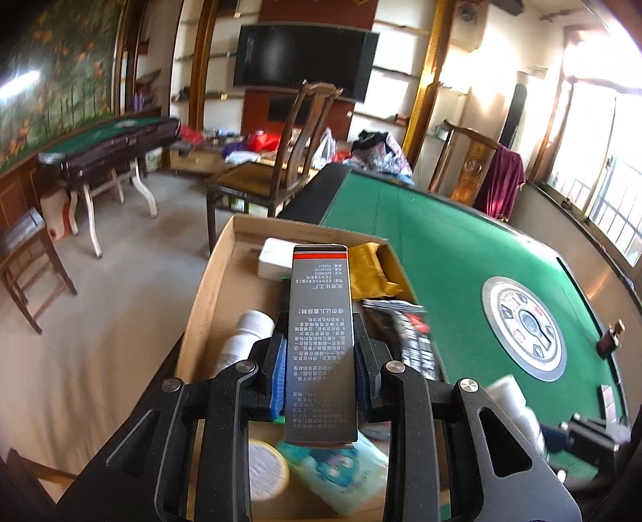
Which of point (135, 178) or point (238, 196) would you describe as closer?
point (238, 196)

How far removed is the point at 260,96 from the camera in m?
1.965

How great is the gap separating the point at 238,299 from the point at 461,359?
0.837 ft

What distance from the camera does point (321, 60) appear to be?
155.4cm

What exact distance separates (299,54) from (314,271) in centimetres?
228.5

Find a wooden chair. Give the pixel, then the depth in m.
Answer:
(281, 161), 0.897 m

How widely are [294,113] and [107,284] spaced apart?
4.385ft

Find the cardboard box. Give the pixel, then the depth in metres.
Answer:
(225,257), 0.255 metres

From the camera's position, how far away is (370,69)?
5.030 ft

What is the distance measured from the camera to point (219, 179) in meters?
1.102

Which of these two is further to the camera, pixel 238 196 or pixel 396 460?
pixel 238 196

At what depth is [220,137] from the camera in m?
2.134

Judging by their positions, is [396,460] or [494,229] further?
[494,229]

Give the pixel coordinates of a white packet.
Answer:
(275,259)

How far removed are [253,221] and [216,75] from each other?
2.642 meters

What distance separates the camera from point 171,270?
1242mm

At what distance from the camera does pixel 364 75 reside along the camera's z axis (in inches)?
62.14

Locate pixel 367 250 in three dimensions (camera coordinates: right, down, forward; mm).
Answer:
(55, -13, 275)

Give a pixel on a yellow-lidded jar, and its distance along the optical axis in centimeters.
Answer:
[267,470], 10.0 centimeters

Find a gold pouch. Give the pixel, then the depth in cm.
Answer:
[371,269], 25.5 cm

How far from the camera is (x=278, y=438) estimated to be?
0.471 ft

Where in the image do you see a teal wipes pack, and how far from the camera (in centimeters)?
(337, 466), 11.7 centimeters

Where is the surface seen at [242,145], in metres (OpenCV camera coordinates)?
(-0.697, -1.067, 2.016)
